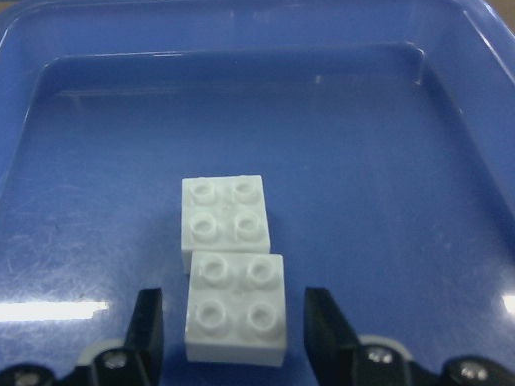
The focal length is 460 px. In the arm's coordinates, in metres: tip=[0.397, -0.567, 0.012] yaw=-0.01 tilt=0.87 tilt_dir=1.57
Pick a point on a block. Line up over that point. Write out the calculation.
Block: pixel (235, 315)
Spot straight below the gripper: (232, 313)
Offset right in the picture ≈ 0.000 m
Offset up in the picture ≈ -0.007 m
Picture right, in the arm's axes = (cos(yaw), sin(yaw)) = (cos(-0.01), sin(-0.01)) = (1.000, -0.010)
Picture up, in the arm's axes = (-sin(yaw), cos(yaw)) = (0.010, 1.000)
Move = offset right · picture right + offset up · picture up = 0.000 · (1.000, -0.010) + (-0.007) · (0.010, 1.000) = (0.000, -0.007) m
New position = tip + move = (0.397, -0.567) + (0.000, -0.007) = (0.397, -0.574) m
Length of the move = √(0.000² + (-0.007)²) = 0.007 m
Lined up already (within 0.02 m)? 0.007 < 0.02, so yes
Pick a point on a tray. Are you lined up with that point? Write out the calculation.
Tray: pixel (363, 93)
Spot straight below the gripper: (232, 313)
Offset right in the picture ≈ 0.076 m
Offset up in the picture ≈ 0.118 m
Picture right, in the arm's axes = (cos(yaw), sin(yaw)) = (cos(-0.01), sin(-0.01)) = (1.000, -0.010)
Picture up, in the arm's axes = (-sin(yaw), cos(yaw)) = (0.010, 1.000)
Move = offset right · picture right + offset up · picture up = 0.076 · (1.000, -0.010) + 0.118 · (0.010, 1.000) = (0.077, 0.117) m
New position = tip + move = (0.397, -0.567) + (0.077, 0.117) = (0.474, -0.450) m
Length of the move = √(0.077² + 0.117²) = 0.140 m
Lined up (within 0.02 m)? 0.140 ≥ 0.02, so no
